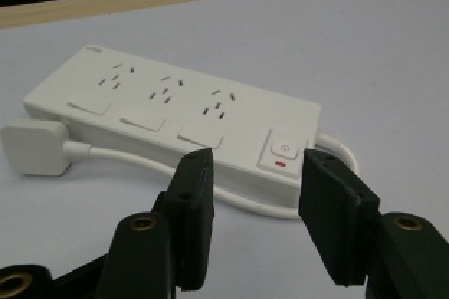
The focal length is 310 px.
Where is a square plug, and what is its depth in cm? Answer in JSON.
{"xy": [36, 145], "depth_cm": 20.1}
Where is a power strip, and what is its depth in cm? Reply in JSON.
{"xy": [177, 125], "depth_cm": 22.2}
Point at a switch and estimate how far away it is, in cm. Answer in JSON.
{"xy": [282, 153], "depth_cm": 21.1}
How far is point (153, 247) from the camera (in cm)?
6.7
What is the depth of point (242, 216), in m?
0.210
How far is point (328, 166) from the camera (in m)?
0.096
